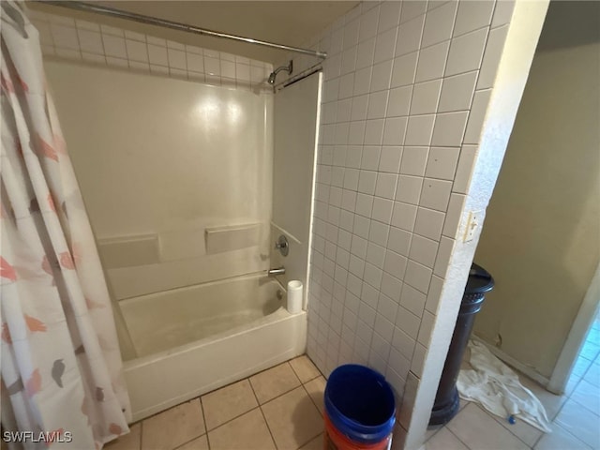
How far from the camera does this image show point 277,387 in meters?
1.38

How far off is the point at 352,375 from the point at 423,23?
136 centimetres

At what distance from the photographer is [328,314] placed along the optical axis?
1332mm

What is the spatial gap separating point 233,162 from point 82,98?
85 centimetres

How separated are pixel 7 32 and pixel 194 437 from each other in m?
1.62

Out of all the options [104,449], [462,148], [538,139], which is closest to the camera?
[462,148]

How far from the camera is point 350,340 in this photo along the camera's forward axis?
1.20 metres

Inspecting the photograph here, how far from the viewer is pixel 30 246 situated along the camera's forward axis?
0.72 metres

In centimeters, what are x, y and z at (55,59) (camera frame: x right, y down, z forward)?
(-124, -84, 122)

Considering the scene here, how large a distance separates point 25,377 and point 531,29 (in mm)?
1723

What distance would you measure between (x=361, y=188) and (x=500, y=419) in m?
1.39

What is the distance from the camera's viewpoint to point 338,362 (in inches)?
51.3

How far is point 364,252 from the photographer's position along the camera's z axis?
105 cm

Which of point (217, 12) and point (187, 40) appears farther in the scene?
point (187, 40)

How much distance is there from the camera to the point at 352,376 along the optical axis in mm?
1093

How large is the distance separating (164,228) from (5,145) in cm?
101

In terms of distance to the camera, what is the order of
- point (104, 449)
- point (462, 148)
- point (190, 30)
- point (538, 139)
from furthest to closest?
point (538, 139)
point (104, 449)
point (190, 30)
point (462, 148)

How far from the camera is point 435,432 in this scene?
117 cm

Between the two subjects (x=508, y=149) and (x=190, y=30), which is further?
(x=508, y=149)

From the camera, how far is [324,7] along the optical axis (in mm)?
1000

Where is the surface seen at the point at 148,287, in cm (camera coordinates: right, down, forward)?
(-106, 43, 168)

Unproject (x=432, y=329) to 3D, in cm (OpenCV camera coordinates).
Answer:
(45, 35, 81)

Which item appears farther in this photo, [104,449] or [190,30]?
[104,449]
